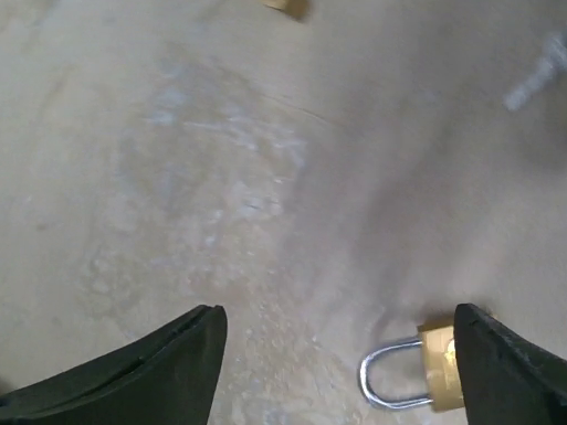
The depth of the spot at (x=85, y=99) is 232 mm.
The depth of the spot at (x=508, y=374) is 91 mm.
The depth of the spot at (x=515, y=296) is 178 mm.
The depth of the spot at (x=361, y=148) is 190 mm.
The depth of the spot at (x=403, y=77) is 179 mm.
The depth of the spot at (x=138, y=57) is 218 mm.
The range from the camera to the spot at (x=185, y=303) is 235 mm.
